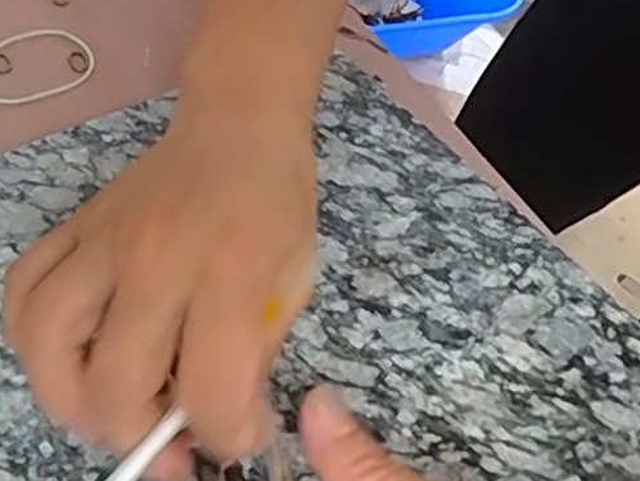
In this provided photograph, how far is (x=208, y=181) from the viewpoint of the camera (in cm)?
22.0

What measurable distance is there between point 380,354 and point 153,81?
0.19 m

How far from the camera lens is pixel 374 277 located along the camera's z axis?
31.7 cm

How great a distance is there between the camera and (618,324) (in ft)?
1.09

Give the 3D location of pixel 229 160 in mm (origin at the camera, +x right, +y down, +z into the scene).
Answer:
(-29, -26, 229)

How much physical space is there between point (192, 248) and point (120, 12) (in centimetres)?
24.4

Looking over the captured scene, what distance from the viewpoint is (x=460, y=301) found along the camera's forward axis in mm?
321

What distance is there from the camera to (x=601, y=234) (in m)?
0.71

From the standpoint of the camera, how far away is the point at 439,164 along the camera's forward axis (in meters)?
0.36

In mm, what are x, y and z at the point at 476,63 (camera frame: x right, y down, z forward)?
(293, -346, 1473)

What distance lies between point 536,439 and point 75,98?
10.09 inches

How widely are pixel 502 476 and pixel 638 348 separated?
0.285ft

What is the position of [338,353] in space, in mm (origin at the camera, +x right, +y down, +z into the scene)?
(6, 43, 293)

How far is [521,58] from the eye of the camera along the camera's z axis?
1.930 ft

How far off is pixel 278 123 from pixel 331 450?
0.11 metres

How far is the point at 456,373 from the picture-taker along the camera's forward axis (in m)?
0.30

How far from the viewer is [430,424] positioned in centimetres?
28.7
